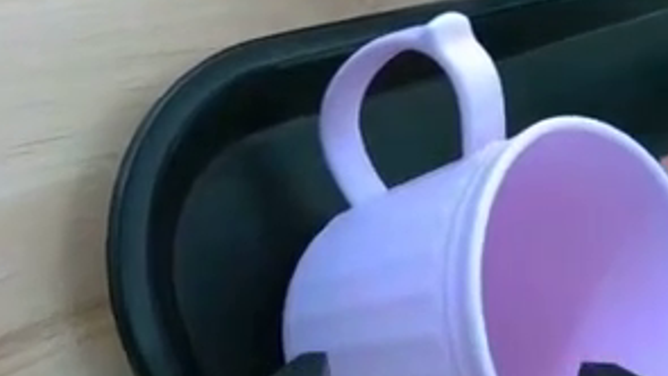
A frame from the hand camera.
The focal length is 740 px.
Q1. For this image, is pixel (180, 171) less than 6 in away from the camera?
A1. No.

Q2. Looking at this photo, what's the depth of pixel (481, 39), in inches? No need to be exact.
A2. Roughly 11 in from the viewpoint.

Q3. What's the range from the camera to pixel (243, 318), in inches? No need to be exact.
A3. Depth: 8 in.

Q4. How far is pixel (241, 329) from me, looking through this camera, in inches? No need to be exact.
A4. 8 in or so.

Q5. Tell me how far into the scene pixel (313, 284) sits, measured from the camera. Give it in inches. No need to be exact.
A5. It's roughly 7 in from the lens.

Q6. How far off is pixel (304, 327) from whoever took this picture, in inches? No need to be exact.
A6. 7 in or so.

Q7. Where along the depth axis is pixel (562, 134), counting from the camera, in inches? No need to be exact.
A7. 6 in, roughly.

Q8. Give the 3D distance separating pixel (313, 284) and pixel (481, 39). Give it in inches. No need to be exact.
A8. approx 5 in

